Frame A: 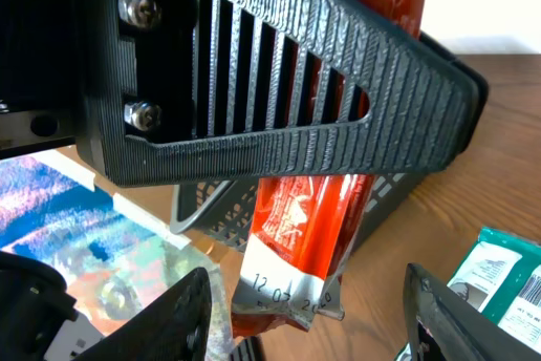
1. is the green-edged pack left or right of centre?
Right
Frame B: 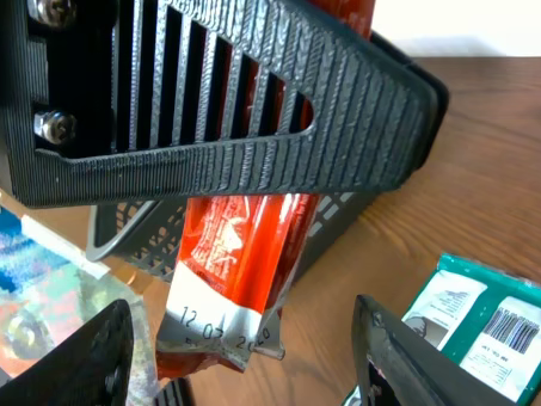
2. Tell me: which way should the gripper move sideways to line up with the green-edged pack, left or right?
Right
